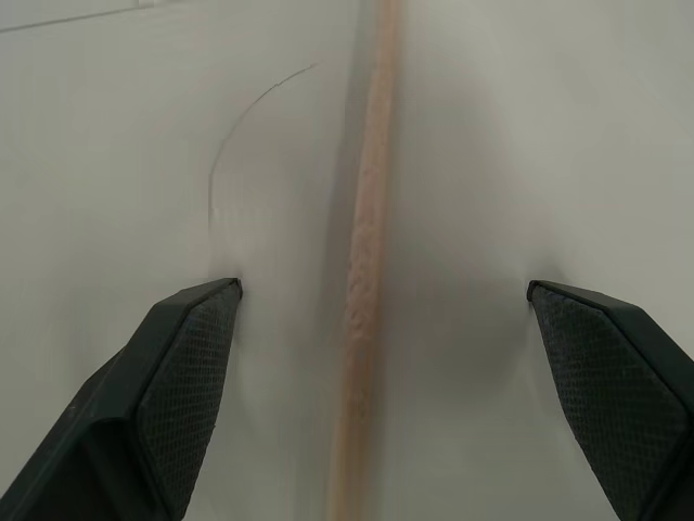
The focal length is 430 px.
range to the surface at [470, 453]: 3.6 inches
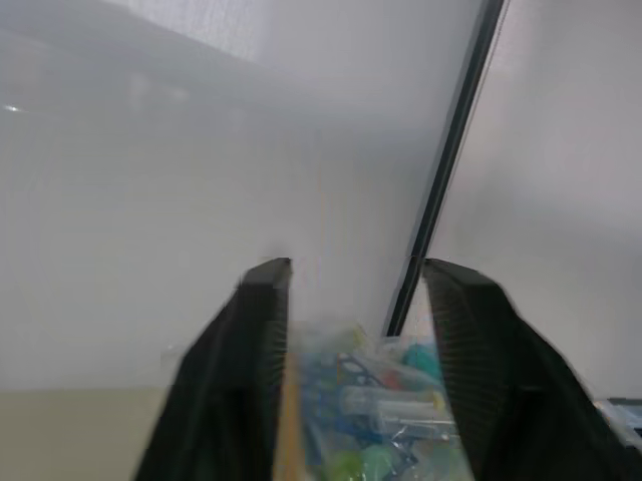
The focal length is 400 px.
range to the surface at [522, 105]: 31.5 inches
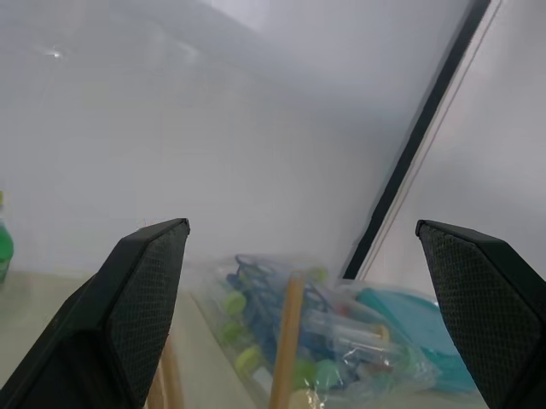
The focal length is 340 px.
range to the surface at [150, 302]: 2.9 inches
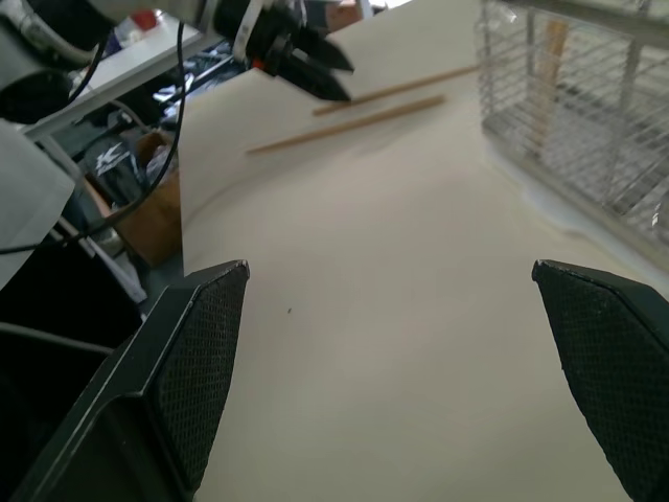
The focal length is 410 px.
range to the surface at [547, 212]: 11.7 inches
